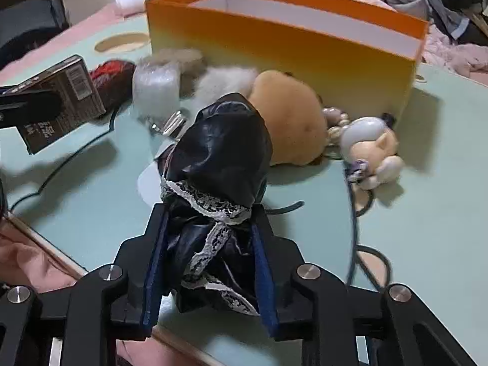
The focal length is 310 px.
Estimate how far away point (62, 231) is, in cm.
16.2
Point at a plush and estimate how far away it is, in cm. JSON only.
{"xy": [289, 108], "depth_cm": 18.2}
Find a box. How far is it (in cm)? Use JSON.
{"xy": [356, 52], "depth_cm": 18.7}
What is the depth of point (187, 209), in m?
0.108
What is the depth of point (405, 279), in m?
0.116
